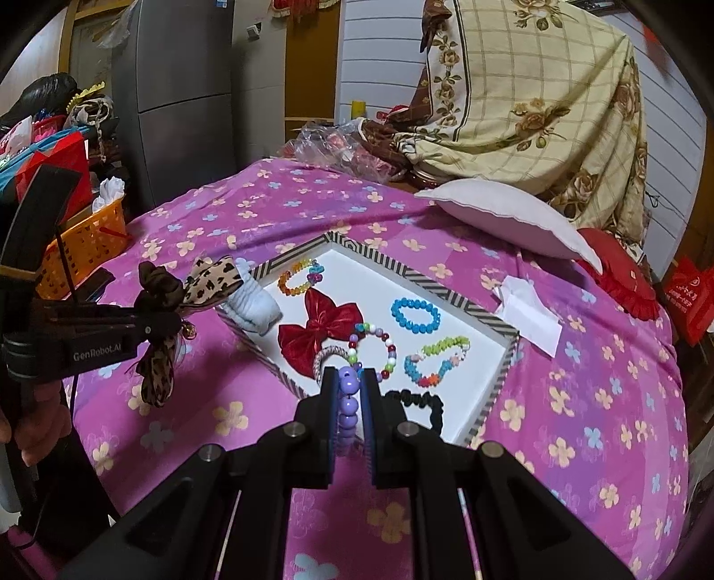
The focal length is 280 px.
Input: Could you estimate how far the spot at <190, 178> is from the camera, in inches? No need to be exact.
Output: about 45 inches
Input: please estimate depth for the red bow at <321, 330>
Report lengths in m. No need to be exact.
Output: about 0.31 meters
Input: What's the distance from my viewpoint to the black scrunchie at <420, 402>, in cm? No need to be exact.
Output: about 26 centimeters
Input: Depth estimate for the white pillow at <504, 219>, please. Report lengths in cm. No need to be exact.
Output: about 44 centimeters
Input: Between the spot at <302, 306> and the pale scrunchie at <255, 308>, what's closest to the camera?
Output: the pale scrunchie at <255, 308>
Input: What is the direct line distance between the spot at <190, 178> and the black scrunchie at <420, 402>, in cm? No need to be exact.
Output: about 145 centimeters
